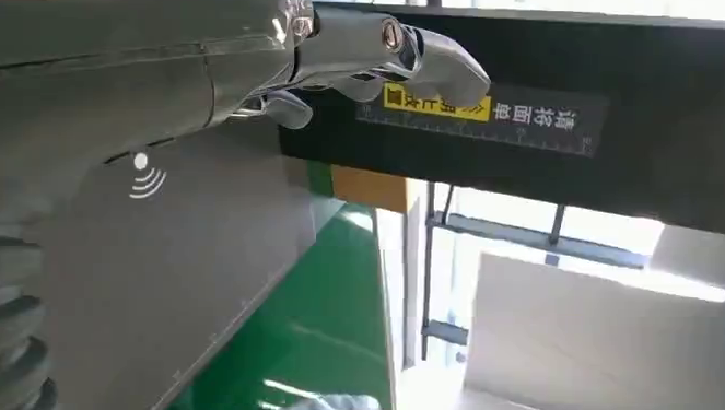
Prompt: Compute the depth of the point at x=434, y=154 in camera coordinates. (Unit: inches) Digits only.
Response: 15.8

Prompt: Depth of the point at x=681, y=85 from the viewer (inches)? Digits only.
Response: 11.8

Prompt: depth of the point at x=188, y=148
(Unit: inches) Digits only.
Response: 14.2

Prompt: i need the depth for the point at x=645, y=56
(Unit: inches) Digits only.
Response: 11.9

